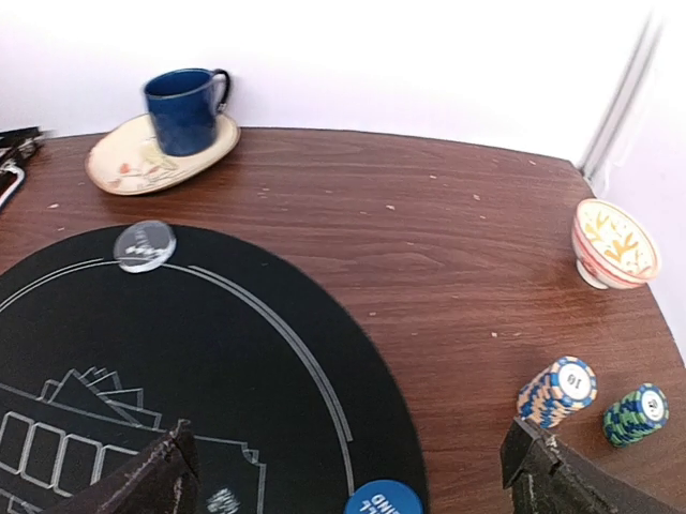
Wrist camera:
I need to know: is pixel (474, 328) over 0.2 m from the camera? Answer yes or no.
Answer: Yes.
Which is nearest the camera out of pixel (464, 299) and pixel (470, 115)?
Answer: Pixel (464, 299).
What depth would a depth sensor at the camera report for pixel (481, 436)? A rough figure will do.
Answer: ~0.23 m.
